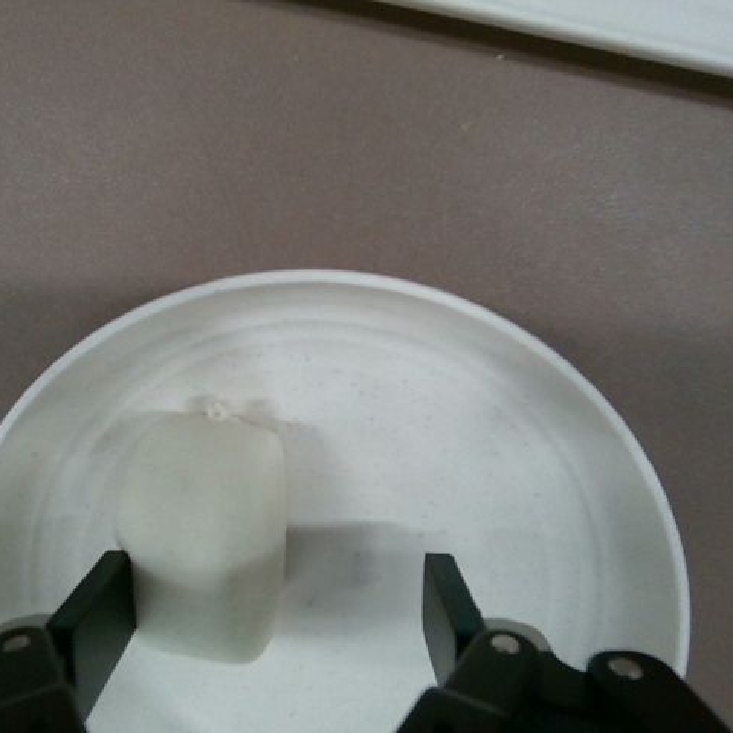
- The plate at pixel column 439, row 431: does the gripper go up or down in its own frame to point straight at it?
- up
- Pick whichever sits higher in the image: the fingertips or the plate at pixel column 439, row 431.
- the plate at pixel column 439, row 431
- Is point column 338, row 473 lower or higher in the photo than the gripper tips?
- higher
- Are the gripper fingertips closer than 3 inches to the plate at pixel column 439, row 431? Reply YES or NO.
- YES
